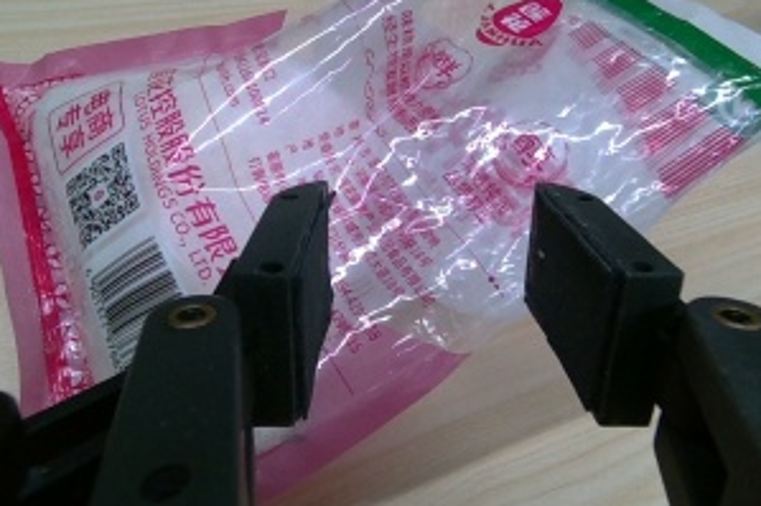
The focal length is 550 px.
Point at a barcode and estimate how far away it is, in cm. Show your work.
Location: (133, 286)
Edges: (103, 320), (174, 284)
Size in the image = √((174 - 103)² + (320 - 284)²) = 80 px
True size ≈ 1.9 cm
Distance from the camera = focal length · true size / size in the image = 550 · 1.9 / 80 = 13.1 cm
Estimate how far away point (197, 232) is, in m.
0.133
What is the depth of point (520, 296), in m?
0.140
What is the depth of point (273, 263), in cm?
8.0
